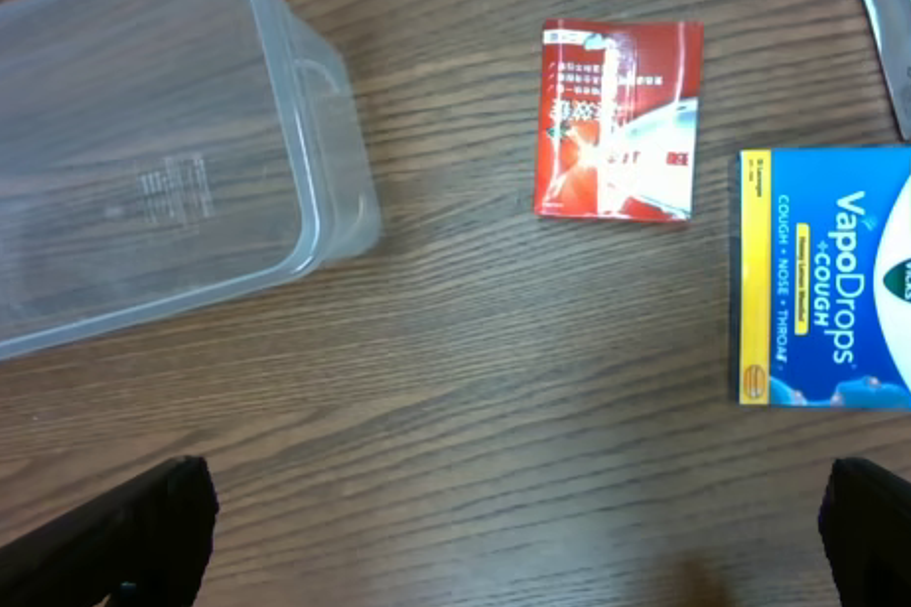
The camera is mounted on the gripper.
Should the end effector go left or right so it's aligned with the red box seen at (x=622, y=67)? right
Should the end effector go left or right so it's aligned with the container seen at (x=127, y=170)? left
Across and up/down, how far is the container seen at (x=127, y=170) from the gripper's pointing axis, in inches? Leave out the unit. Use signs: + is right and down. (-8.5, 1.2)
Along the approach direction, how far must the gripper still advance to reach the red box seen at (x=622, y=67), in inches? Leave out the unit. 8.7
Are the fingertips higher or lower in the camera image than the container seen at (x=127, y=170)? lower
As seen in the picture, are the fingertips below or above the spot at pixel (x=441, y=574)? above
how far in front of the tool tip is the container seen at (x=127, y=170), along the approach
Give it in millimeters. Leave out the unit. 269
